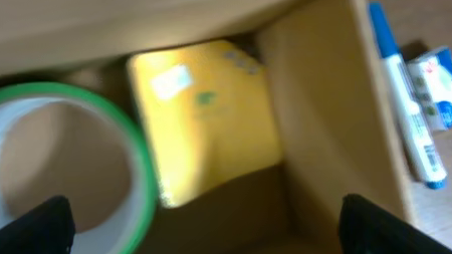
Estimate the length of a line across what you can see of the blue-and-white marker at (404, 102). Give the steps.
Physical span ≈ 13.5 cm
Endpoints: (368, 9), (437, 189)
Span in the image = √((437 - 368)² + (189 - 9)²) = 193 px
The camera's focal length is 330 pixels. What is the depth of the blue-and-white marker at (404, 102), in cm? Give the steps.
Depth = focal length × physical span / span in the image = 330 × 13.5 / 193 = 23.1 cm
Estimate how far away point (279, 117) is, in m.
0.193
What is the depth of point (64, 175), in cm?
18.2
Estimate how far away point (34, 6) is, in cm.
9.1
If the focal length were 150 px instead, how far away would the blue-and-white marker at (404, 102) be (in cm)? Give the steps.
Depth = focal length × physical span / span in the image = 150 × 13.5 / 193 = 10.5 cm
